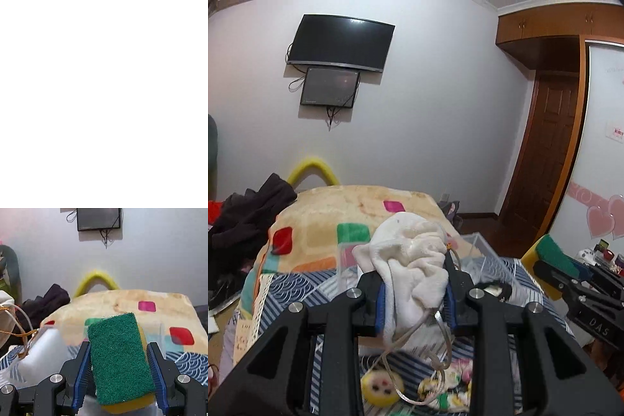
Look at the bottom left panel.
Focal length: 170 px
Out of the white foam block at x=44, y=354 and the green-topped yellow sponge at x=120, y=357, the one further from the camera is the white foam block.
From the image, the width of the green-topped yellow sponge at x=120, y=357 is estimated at 0.035 meters.
